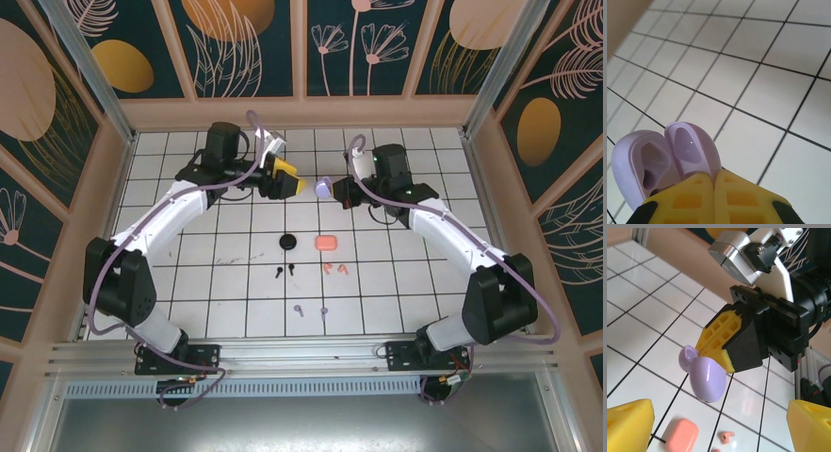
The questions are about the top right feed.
Operator: Which of the spot at (752, 15) and the lilac charging case at (661, 161) is the camera farther from?
Robot: Of the spot at (752, 15) and the lilac charging case at (661, 161), the one sitting further away is the spot at (752, 15).
Operator: Report the point-to-point distance between the spot at (686, 128) and the lilac charging case at (661, 161). [inches]
Robot: The distance from the spot at (686, 128) to the lilac charging case at (661, 161) is 0.8 inches.
Operator: which one is more distant the spot at (774, 83) or the spot at (686, 128)
Robot: Seen from the camera, of the spot at (774, 83) and the spot at (686, 128) the further one is the spot at (774, 83).
Operator: Which is closest to the camera between the spot at (650, 37) and the spot at (828, 65)?
Robot: Of the spot at (828, 65) and the spot at (650, 37), the one nearer the lens is the spot at (828, 65).
